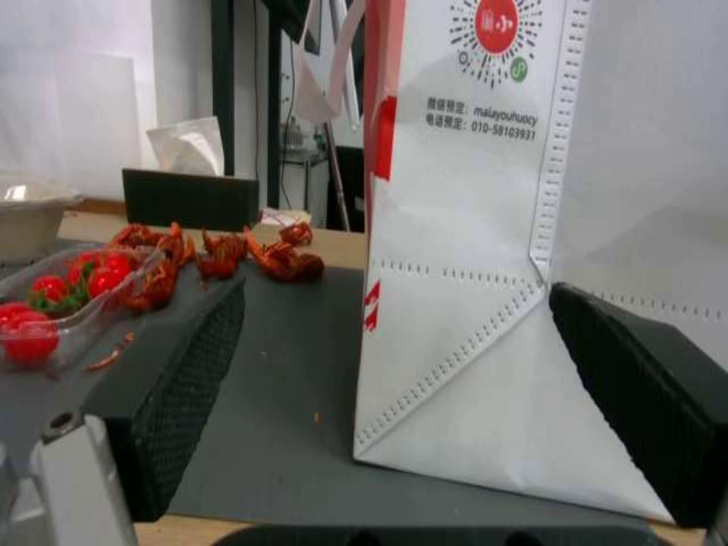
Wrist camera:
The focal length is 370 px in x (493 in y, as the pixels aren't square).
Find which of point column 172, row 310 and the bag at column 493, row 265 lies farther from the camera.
point column 172, row 310
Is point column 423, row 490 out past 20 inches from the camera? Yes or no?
no
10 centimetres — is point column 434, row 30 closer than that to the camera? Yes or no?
no
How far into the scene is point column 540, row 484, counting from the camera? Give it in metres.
approx. 0.203 metres
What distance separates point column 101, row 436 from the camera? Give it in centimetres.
approx. 6.7 centimetres
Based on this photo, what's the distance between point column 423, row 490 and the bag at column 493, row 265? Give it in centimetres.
approx. 10.2 centimetres
